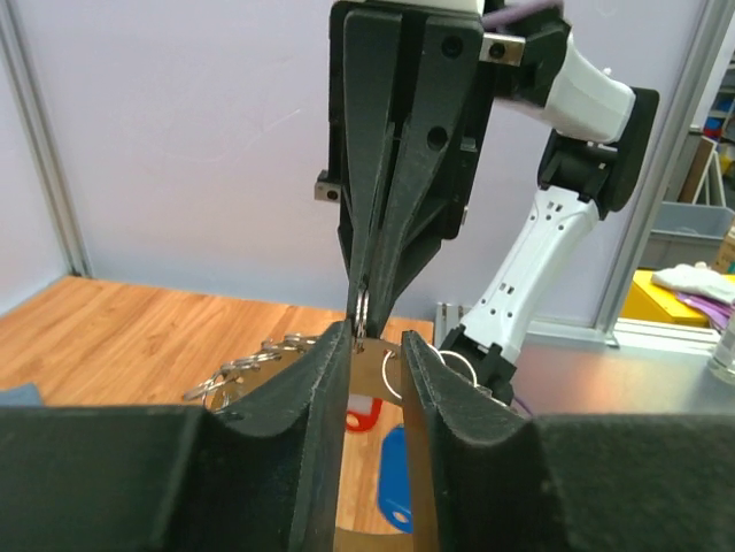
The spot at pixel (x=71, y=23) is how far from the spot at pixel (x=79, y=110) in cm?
13.3
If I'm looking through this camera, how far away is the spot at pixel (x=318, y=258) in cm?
83.1
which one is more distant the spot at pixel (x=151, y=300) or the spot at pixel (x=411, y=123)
spot at pixel (x=151, y=300)
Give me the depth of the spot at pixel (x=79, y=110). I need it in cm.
76.2
